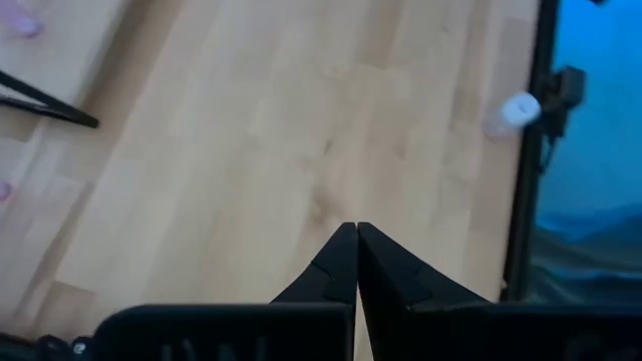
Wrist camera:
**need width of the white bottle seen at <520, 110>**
3.3 cm.

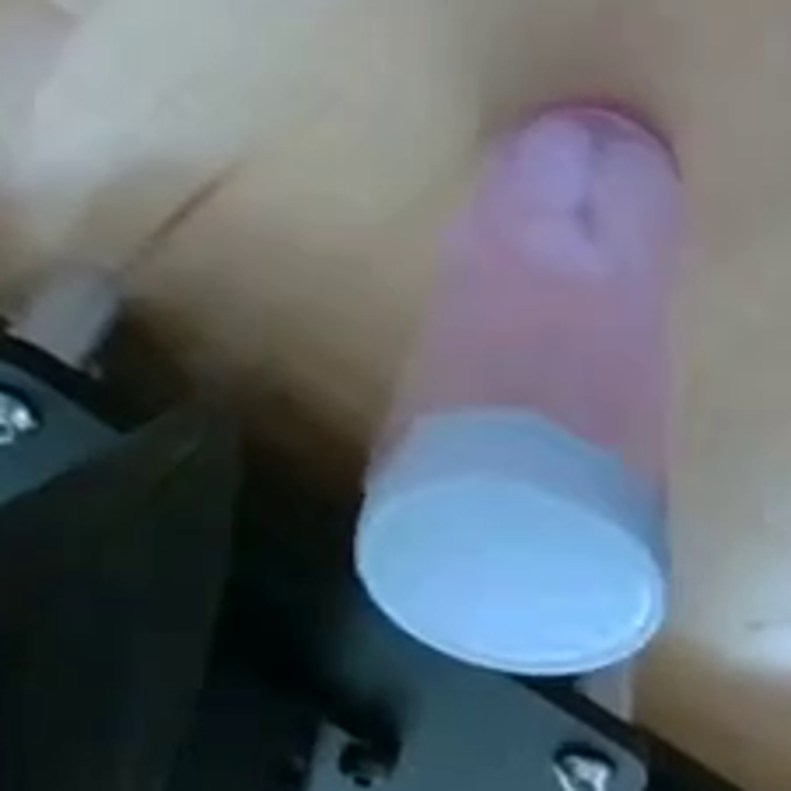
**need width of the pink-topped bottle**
2.5 cm.

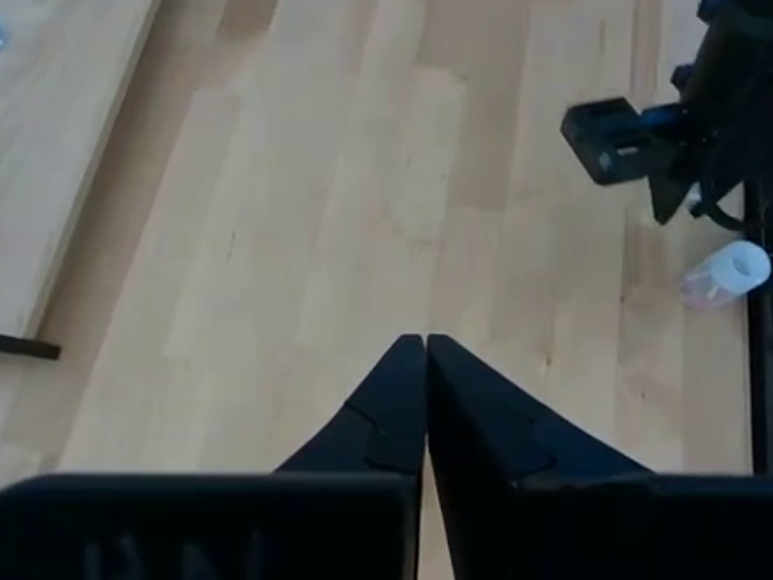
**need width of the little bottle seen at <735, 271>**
3.2 cm.

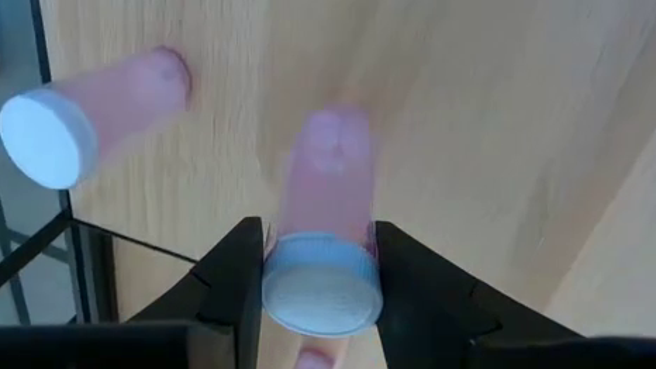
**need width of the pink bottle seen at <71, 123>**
2.5 cm.

